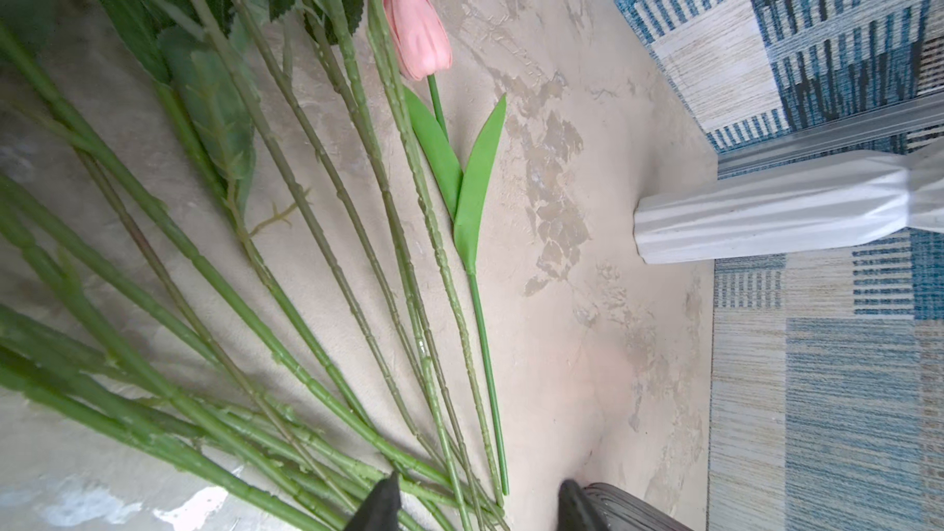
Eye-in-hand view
- Which side of the photo, top or bottom, should a crop start from so that the white vase disappears before the pink bloom?
= bottom
- After the wrist spins the camera 360 degrees about its viewing axis, where does the white vase appear, left or right?
= right
- Which way, right or left in the image, would the white vase be shoved if the pink bloom were pushed straight into it?
= right
- Suppose a laser rangefinder on the camera measures both. Which reflection returns sooner, the pink bloom or the white vase?
= the pink bloom
- If a horizontal line sweeps up the photo from its bottom edge, which would it touch first, the white vase or the pink bloom?
= the white vase
